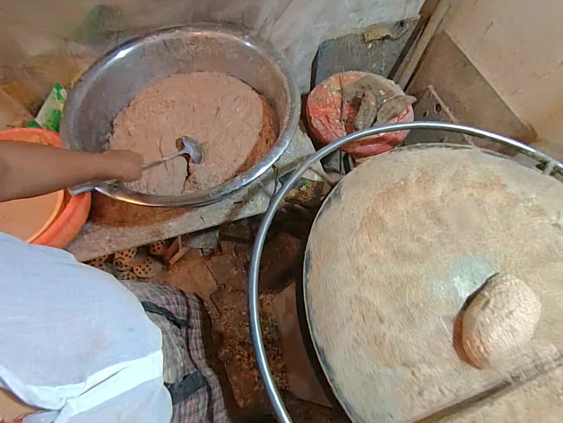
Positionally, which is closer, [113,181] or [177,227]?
[113,181]

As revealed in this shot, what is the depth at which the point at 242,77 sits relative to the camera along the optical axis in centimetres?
93.9

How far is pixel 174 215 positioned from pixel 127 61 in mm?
516

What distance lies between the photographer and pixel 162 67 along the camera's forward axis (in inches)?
36.42

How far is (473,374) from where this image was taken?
44.8 centimetres

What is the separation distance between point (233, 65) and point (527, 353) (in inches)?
39.56

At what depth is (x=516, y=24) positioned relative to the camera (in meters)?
0.833

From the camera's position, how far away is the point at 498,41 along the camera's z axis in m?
0.889

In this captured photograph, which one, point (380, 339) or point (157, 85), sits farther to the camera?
point (157, 85)

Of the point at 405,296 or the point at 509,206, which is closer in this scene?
the point at 405,296

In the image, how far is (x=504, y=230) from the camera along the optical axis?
561mm

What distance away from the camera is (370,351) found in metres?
0.467

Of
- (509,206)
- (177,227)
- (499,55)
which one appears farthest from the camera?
(499,55)

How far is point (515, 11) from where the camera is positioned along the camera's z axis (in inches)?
32.52

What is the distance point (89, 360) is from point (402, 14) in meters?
1.267

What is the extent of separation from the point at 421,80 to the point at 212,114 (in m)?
0.858

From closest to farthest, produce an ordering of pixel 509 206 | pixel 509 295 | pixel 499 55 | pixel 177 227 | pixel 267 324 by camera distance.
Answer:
pixel 509 295 → pixel 509 206 → pixel 177 227 → pixel 499 55 → pixel 267 324

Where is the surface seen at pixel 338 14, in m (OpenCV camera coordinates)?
(0.167, -0.576, 0.838)

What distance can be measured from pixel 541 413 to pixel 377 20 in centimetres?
113.7

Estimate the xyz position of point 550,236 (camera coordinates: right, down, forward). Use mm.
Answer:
(526, 48, 558)

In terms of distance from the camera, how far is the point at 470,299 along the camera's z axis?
0.493 metres

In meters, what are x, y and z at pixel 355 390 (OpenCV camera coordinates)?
(0.115, 0.278, 0.444)

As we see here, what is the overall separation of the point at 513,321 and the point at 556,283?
0.167 m
